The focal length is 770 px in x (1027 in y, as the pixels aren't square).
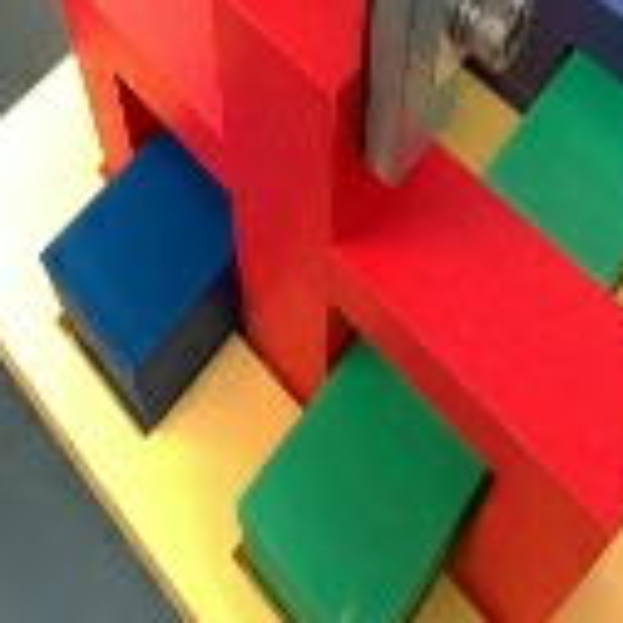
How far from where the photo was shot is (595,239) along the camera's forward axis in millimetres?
192

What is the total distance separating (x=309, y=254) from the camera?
16.2cm

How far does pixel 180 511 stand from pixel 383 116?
0.102m

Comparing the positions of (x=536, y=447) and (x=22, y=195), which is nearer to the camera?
(x=536, y=447)

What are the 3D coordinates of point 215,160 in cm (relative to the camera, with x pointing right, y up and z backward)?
(-2.2, 2.6, -17.5)

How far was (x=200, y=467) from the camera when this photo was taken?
20.2cm

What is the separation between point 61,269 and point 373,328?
0.082 m

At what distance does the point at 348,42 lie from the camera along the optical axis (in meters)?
0.130

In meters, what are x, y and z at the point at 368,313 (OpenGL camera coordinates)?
(0.011, 0.000, -0.157)

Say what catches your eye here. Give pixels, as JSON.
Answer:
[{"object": "board", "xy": [42, 244]}]

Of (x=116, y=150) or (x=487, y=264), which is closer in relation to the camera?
(x=487, y=264)

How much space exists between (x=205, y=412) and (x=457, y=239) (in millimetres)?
84

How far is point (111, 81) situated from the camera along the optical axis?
0.649 feet

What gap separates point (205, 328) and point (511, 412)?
0.286ft

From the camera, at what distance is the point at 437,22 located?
0.364ft

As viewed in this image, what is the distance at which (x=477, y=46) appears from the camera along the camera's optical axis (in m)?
0.113

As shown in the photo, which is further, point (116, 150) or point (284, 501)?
point (116, 150)

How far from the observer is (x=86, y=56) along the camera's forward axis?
204 mm
